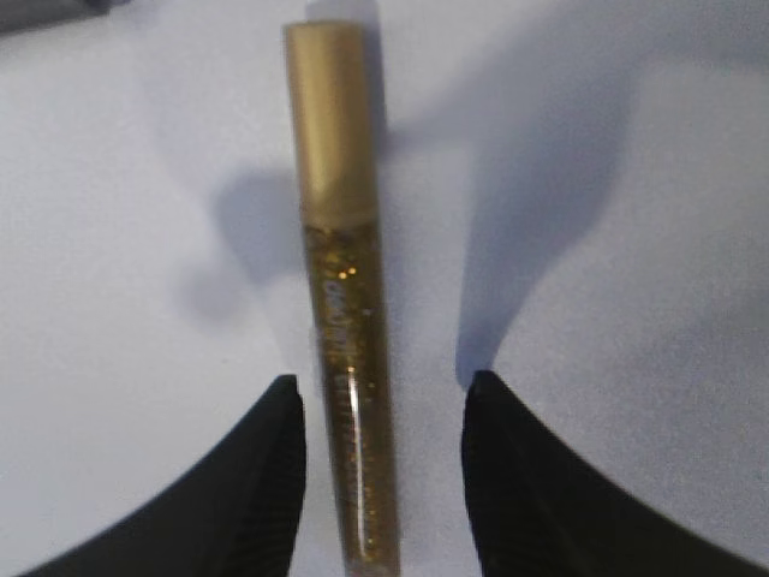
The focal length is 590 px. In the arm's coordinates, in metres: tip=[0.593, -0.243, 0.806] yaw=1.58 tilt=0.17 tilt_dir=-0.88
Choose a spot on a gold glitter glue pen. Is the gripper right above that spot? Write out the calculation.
Gold glitter glue pen: pixel (325, 48)
Spot straight below the gripper: (381, 390)
Error right in the picture ≈ -0.009 m
Error up in the picture ≈ 0.066 m
Picture right, in the arm's axes = (cos(yaw), sin(yaw)) = (cos(1.58), sin(1.58)) = (-0.009, 1.000)
Picture up, in the arm's axes = (-sin(yaw), cos(yaw)) = (-1.000, -0.009)
Move = error right * picture right + error up * picture up = -0.009 * (-0.009, 1.000) + 0.066 * (-1.000, -0.009) = (-0.066, -0.010) m
Target = tip + move = (0.593, -0.243) + (-0.066, -0.010) = (0.527, -0.253) m
Distance to move = sqrt((-0.066)^2 + (-0.010)^2) = 0.067 m
Lined up (within 0.02 m)? 0.067 >= 0.02, so no
